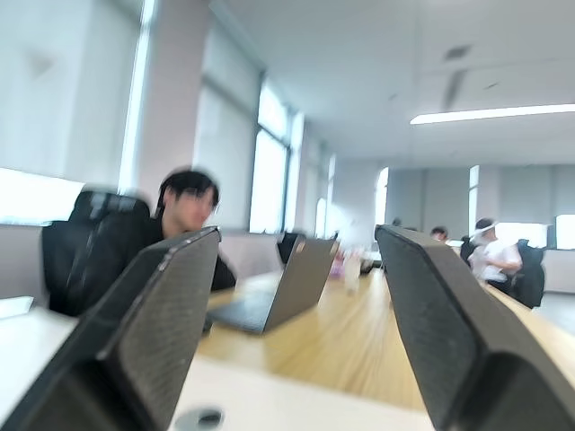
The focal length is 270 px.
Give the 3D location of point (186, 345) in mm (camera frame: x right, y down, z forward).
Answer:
(-30, 34, 78)

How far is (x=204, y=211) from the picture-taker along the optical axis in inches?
38.34

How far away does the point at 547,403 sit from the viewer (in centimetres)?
4.4

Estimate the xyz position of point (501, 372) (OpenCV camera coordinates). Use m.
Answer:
(0.039, 0.027, 0.050)

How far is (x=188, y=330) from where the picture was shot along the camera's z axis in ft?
0.260

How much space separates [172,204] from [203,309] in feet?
3.154

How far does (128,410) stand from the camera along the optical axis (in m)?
0.060

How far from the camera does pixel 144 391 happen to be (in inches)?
2.47

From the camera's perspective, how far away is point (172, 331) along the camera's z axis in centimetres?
7.1

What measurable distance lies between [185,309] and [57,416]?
1.34 inches

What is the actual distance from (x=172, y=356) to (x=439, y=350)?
0.067 metres

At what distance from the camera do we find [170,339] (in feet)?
0.233

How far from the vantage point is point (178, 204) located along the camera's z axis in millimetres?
952

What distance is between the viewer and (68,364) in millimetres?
49

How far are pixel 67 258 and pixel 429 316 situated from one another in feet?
3.611

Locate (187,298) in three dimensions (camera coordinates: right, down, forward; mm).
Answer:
(-29, 20, 78)
